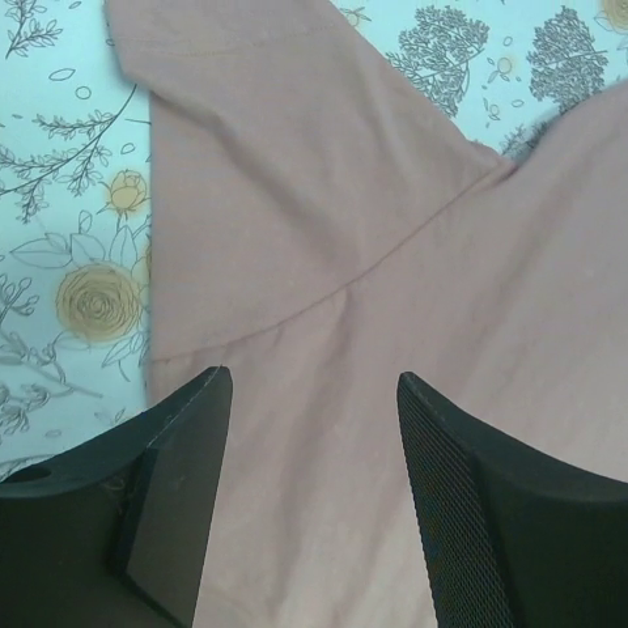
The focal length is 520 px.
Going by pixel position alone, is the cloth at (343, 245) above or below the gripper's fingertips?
above
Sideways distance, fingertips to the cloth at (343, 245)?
right by 0.7 in
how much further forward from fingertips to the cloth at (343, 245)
5.1 in
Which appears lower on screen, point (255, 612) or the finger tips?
point (255, 612)
